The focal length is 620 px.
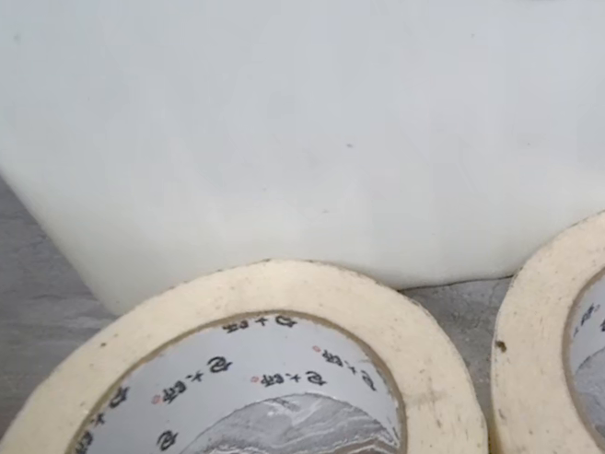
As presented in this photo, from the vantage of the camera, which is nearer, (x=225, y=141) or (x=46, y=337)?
(x=225, y=141)

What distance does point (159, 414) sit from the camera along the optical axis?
181 millimetres

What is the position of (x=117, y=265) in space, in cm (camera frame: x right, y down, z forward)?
(-5.3, 1.3, 20.8)

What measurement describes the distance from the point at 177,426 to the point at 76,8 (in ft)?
0.33

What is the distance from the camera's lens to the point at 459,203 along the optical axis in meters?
0.18

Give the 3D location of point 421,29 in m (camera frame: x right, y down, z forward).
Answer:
(0.029, -0.043, 0.150)

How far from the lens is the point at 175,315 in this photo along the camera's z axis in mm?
183

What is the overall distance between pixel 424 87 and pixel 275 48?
3.6 centimetres

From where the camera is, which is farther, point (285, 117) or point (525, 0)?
point (285, 117)

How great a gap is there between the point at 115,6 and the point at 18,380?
0.12m

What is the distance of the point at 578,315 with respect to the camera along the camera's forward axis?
154mm

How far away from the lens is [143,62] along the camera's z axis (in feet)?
0.53

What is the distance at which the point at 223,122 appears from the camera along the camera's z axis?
171 millimetres

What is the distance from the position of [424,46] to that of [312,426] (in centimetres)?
10.4

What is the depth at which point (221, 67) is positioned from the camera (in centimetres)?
16.1

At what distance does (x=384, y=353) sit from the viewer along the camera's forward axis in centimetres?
15.6

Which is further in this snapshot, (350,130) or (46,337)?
(46,337)

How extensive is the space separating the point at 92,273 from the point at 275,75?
0.09 m

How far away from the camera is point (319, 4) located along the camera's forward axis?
0.15m

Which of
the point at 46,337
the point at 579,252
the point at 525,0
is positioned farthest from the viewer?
the point at 46,337

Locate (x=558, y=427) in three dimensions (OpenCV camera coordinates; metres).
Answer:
(0.057, 0.042, 0.126)

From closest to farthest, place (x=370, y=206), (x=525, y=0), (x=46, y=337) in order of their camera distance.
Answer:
(x=525, y=0) → (x=370, y=206) → (x=46, y=337)
